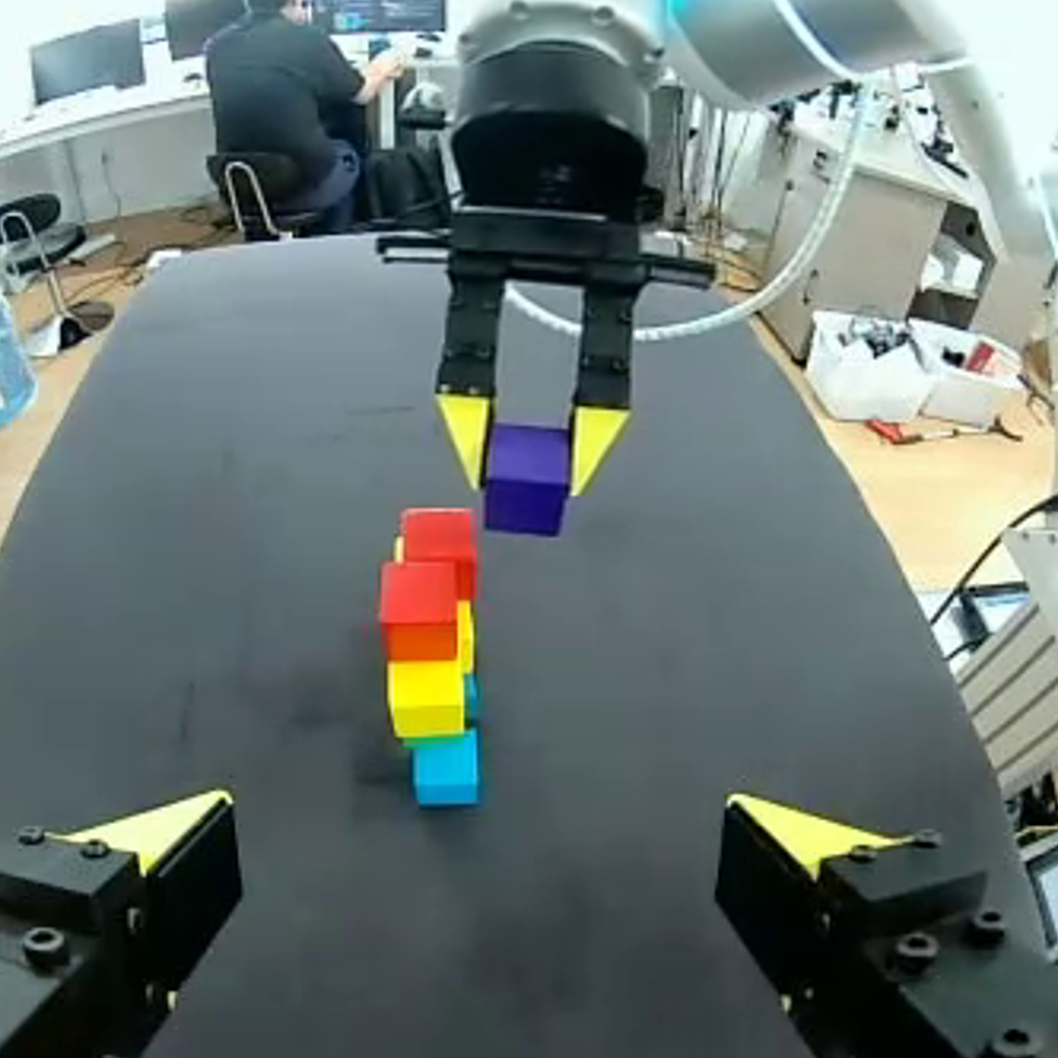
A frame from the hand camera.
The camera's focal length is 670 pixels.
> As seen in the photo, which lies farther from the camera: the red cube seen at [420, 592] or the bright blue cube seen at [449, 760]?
the bright blue cube
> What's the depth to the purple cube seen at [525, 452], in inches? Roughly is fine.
10 inches
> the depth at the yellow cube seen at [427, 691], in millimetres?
274 millimetres
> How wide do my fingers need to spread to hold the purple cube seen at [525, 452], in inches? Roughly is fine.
1 inch
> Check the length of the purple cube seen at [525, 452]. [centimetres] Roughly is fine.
4 centimetres
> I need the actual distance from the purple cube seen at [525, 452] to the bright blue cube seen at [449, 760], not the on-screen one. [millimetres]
154 millimetres
